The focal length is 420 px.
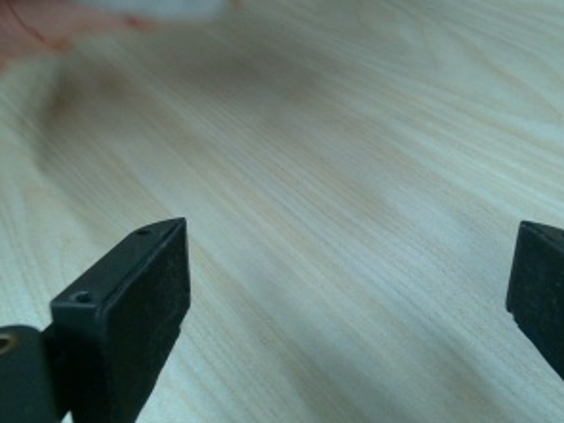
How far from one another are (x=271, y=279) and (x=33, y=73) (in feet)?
0.61

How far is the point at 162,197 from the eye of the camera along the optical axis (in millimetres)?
170

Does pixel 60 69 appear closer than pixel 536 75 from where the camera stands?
No

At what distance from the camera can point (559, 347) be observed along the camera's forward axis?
0.244ft

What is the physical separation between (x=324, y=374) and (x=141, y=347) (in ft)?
0.22

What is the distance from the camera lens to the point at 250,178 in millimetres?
167

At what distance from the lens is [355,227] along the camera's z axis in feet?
0.48

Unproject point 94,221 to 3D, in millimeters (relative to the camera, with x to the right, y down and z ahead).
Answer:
(-75, 4, 170)

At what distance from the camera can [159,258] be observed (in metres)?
0.08

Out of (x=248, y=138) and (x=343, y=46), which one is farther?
(x=343, y=46)

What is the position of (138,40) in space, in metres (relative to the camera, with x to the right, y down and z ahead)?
(-0.078, -0.093, 0.230)

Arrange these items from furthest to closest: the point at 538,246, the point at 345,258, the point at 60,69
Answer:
the point at 60,69
the point at 345,258
the point at 538,246

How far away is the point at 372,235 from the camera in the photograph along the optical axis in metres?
0.14

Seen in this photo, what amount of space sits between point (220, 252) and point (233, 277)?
0.038ft

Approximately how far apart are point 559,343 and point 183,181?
0.458 feet

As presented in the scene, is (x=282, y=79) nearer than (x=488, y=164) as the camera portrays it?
No

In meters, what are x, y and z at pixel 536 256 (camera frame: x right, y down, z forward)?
(0.052, 0.009, 0.080)

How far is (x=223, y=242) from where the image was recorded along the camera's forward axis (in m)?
0.15

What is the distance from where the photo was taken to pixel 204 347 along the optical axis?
13.6cm

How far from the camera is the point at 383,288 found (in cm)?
13.4

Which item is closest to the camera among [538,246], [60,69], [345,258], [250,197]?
[538,246]

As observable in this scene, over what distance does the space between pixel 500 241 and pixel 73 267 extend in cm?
15.4
